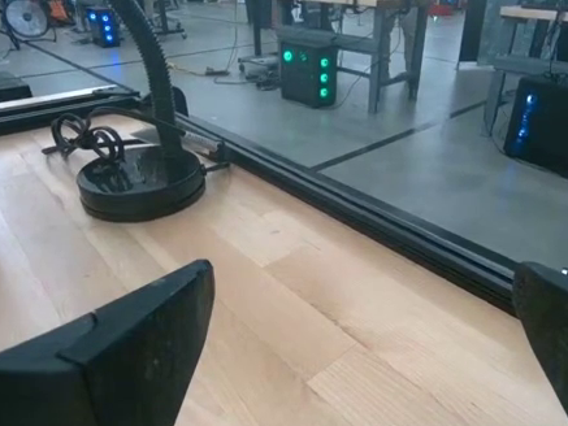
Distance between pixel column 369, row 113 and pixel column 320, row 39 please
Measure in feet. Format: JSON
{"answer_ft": 2.3}

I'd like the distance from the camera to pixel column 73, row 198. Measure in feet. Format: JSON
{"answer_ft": 1.6}

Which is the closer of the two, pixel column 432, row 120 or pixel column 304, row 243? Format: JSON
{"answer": "pixel column 304, row 243"}

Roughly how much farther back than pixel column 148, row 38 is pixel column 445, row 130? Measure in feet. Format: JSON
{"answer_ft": 8.2}

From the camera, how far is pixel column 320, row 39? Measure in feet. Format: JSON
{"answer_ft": 10.8}

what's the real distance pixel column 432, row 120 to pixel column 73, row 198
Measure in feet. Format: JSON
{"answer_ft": 9.9}

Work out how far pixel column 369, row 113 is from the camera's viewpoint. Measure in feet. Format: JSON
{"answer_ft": 10.7}

